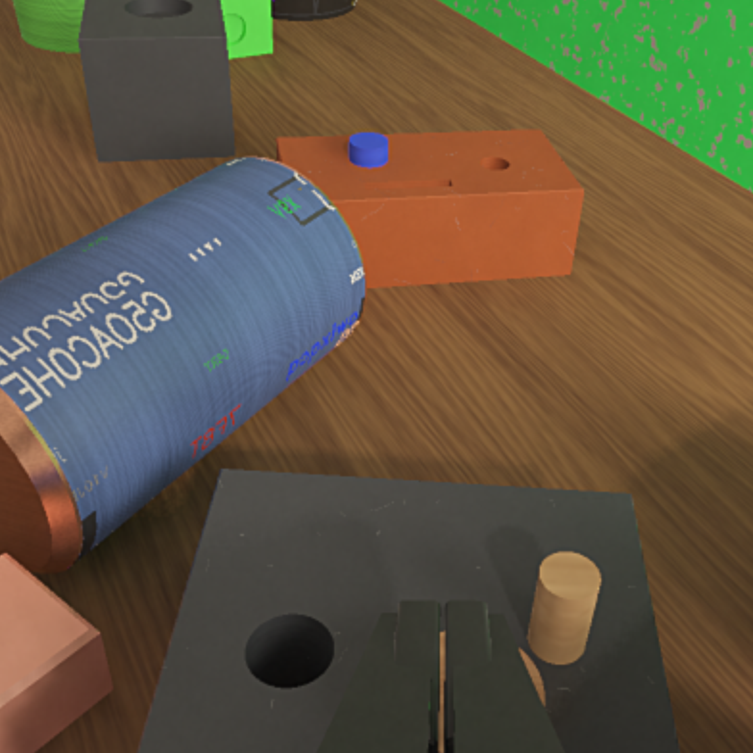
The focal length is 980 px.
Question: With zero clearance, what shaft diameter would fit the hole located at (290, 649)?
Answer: 1.7 centimetres

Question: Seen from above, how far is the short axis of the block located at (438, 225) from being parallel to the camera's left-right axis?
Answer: 80 deg

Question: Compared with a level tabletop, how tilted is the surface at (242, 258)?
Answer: 38 deg

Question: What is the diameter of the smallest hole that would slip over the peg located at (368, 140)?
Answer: 1.4 centimetres

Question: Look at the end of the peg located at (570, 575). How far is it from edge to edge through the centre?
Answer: 1.1 centimetres

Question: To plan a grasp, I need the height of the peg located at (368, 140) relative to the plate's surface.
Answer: 0.7 centimetres

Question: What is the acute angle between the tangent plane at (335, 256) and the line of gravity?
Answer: 28 deg

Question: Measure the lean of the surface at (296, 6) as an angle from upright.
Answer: 8 deg

